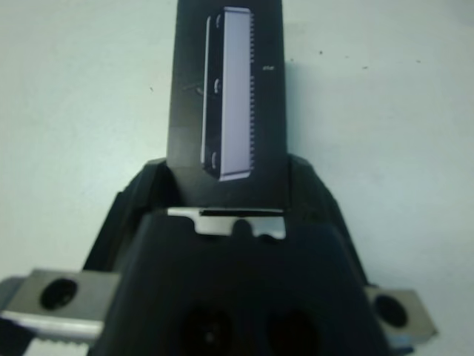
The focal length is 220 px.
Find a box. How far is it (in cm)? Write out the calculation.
Position in the image: (227, 157)
Edge pixels: (170, 104), (284, 104)
Size in pixels = 284 - 170 = 114 px
Actual size ≈ 5.5 cm
Distance from the camera = focal length * actual size / size in pixels = 220 * 5.5 / 114 = 10.6 cm
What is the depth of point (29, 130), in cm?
16.8
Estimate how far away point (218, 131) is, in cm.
10.1
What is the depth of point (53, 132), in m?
0.17
